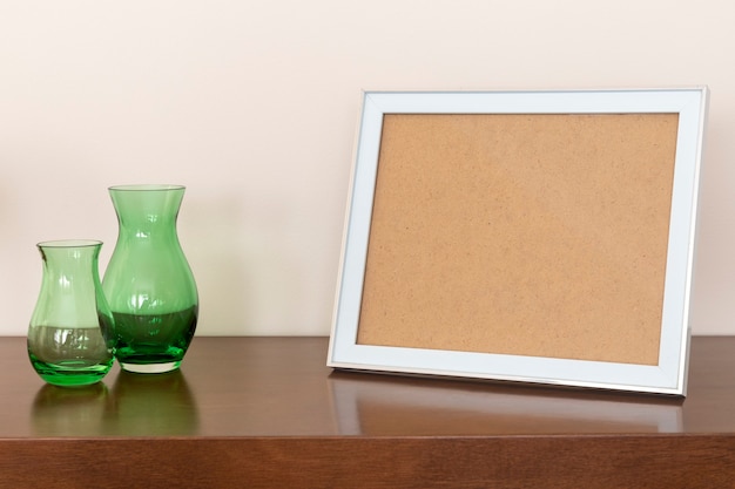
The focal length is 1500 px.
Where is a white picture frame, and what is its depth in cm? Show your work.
Position in the image: (402, 203)
Edges: (342, 266), (694, 210)
Size in the image = √((694 − 342)² + (266 − 210)²) = 356 px
Physical size ≈ 30.0 cm
Distance from the camera = focal length × physical size / size in the image = 1500 × 30.0 / 356 = 126.4 cm
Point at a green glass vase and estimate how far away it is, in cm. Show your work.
Position in the image: (149, 279)
Edges: (145, 185), (154, 371)
Size in the image = √((154 − 145)² + (371 − 185)²) = 186 px
Physical size ≈ 15.9 cm
Distance from the camera = focal length × physical size / size in the image = 1500 × 15.9 / 186 = 128.2 cm
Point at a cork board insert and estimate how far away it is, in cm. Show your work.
Position in the image: (521, 235)
Edges: (369, 249), (667, 221)
Size in the image = √((667 − 369)² + (249 − 221)²) = 299 px
Physical size ≈ 25.3 cm
Distance from the camera = focal length × physical size / size in the image = 1500 × 25.3 / 299 = 126.9 cm
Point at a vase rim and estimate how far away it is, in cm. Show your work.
Position in the image: (147, 187)
Edges: (109, 188), (184, 187)
Size in the image = √((184 − 109)² + (188 − 187)²) = 75 px
Physical size ≈ 6.9 cm
Distance from the camera = focal length × physical size / size in the image = 1500 × 6.9 / 75 = 138.0 cm
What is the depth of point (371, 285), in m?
1.291
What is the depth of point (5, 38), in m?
1.402
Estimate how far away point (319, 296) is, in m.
1.426
